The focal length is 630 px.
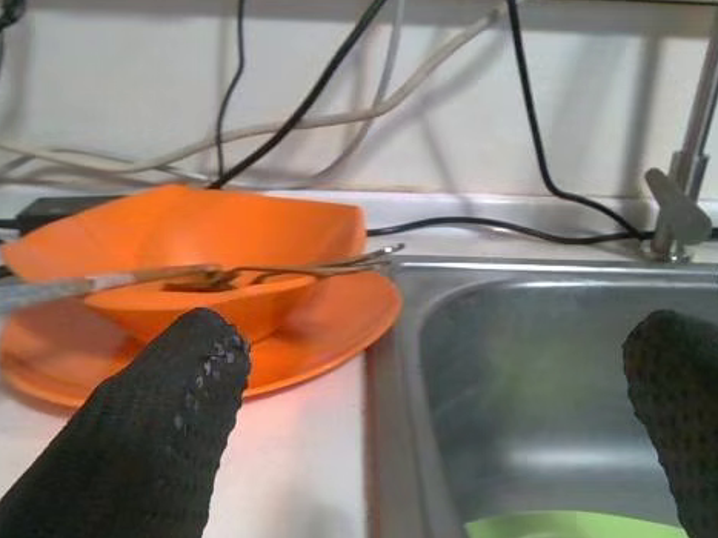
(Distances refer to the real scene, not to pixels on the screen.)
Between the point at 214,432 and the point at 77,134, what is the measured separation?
1.726 feet

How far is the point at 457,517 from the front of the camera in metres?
0.246

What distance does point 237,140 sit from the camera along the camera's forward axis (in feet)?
1.745

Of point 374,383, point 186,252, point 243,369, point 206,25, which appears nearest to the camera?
point 243,369

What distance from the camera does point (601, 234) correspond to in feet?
1.810

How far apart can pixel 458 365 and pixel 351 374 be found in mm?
137

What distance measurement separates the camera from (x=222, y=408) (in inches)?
3.44

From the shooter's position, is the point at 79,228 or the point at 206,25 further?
the point at 206,25

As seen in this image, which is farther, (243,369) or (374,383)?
(374,383)

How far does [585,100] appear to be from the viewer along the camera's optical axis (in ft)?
1.743

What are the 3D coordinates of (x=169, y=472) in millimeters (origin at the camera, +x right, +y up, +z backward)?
(-22, -24, -71)

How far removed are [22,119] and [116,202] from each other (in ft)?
0.626

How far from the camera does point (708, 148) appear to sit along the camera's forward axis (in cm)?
54.9

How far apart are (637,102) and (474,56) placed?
14.9 cm

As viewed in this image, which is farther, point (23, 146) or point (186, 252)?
point (23, 146)

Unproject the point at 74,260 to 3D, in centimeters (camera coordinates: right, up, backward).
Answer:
(-16.4, 0.4, -36.4)

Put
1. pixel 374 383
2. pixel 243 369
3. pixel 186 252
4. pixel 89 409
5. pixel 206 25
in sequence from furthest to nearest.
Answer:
pixel 206 25
pixel 186 252
pixel 374 383
pixel 243 369
pixel 89 409

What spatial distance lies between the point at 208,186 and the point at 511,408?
30.4 cm

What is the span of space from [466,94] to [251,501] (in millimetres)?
392

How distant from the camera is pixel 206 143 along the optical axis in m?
0.522

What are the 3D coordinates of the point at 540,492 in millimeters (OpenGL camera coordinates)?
(148, -184, -491)

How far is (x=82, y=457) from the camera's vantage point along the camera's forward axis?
6.6 cm

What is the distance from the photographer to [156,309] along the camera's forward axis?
0.274 metres
